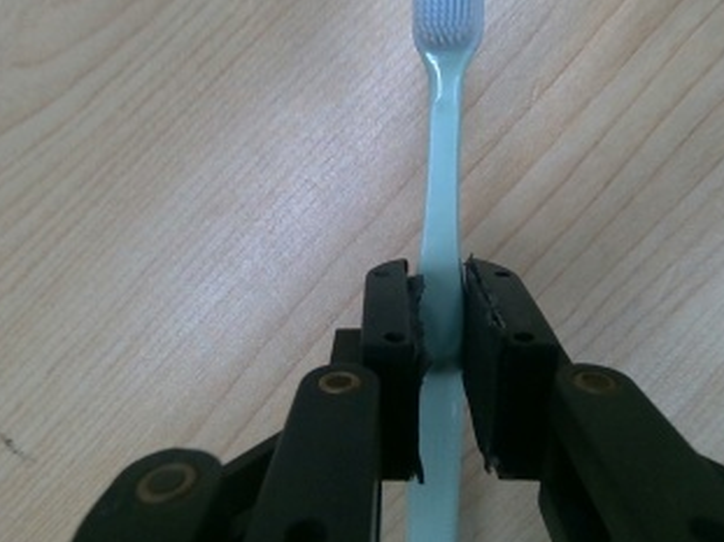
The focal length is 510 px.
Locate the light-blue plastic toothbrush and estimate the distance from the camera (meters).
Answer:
(441, 205), 0.099 meters

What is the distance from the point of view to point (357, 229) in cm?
13.8

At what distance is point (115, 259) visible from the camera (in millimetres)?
148

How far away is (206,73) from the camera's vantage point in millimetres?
137

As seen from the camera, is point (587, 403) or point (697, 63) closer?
point (587, 403)

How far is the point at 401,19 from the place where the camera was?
129 millimetres

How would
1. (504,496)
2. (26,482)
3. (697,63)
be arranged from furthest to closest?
(26,482)
(504,496)
(697,63)

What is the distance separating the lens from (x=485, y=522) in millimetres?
144

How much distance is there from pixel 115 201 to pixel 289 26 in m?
0.068

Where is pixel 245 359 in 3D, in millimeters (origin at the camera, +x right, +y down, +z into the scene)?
(-33, 26, 147)

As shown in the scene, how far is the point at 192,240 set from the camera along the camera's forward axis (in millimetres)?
144

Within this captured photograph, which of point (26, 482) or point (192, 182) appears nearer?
point (192, 182)

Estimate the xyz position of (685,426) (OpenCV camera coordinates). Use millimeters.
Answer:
(89, 43, 133)

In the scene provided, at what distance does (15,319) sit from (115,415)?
0.041m

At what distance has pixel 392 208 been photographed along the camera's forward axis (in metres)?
0.136

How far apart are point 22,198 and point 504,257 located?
0.137 m

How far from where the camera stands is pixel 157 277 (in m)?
0.147
